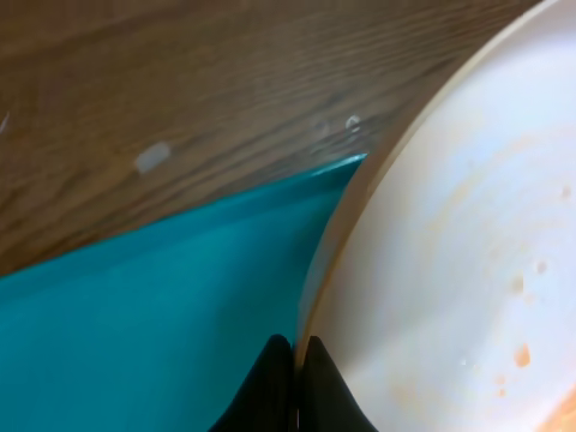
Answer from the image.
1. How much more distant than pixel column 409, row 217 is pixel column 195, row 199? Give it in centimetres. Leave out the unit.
17.6
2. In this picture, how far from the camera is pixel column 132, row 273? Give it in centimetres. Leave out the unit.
26.2
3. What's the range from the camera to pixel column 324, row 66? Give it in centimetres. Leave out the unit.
26.3
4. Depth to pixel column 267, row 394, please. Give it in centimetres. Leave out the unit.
6.5
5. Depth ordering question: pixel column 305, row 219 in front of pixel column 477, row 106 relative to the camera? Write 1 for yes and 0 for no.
0
